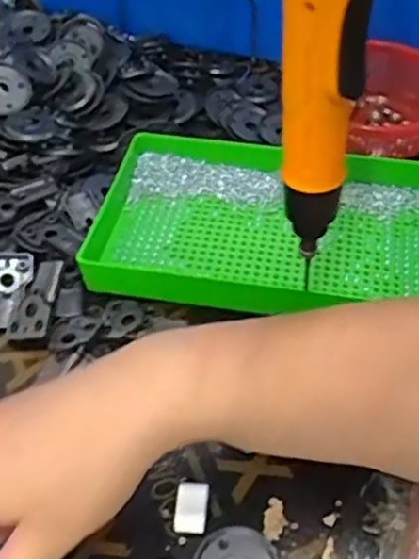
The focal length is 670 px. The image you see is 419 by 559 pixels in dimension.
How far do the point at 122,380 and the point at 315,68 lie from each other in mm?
162

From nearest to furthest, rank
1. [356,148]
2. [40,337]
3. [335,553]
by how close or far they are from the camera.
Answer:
[335,553]
[40,337]
[356,148]

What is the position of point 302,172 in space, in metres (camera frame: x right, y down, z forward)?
(0.047, -0.054, 0.333)

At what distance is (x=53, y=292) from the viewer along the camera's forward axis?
18.59 inches

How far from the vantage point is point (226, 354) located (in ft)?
1.014

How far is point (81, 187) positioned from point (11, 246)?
76 millimetres

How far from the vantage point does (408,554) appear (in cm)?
35.3

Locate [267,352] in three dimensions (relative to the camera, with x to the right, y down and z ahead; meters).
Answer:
(0.028, 0.034, 0.317)

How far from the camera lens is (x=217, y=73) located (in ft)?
2.160

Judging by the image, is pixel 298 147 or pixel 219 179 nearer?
pixel 298 147

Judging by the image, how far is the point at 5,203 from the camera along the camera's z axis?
521 mm

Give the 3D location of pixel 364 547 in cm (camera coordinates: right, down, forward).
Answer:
(8.3, 14.3, 36.6)

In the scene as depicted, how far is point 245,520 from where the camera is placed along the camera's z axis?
37.6 centimetres

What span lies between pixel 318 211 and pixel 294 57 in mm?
88

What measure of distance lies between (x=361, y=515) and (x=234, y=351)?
0.452 feet

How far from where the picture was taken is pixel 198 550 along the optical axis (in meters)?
0.361

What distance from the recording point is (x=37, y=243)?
0.501 meters

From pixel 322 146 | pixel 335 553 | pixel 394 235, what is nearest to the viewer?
pixel 322 146

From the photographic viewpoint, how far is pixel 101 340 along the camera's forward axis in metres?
0.455

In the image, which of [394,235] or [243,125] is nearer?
[394,235]

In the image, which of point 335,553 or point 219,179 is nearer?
point 335,553

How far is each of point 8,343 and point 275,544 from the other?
0.217m

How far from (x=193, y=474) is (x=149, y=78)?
35.1cm
